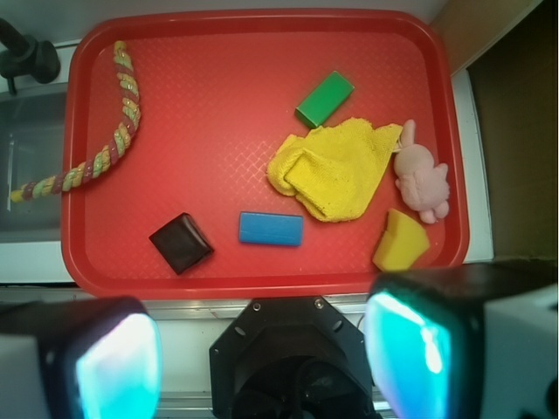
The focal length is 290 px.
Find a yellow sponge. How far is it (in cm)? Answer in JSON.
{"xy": [401, 242], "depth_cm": 28.5}
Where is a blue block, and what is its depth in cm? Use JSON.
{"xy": [272, 229], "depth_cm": 28.8}
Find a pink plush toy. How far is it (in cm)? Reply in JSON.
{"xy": [421, 179], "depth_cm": 28.9}
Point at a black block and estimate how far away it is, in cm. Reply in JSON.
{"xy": [181, 243], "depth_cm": 28.1}
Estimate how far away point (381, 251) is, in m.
0.291
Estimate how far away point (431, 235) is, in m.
0.304
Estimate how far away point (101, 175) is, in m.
0.302
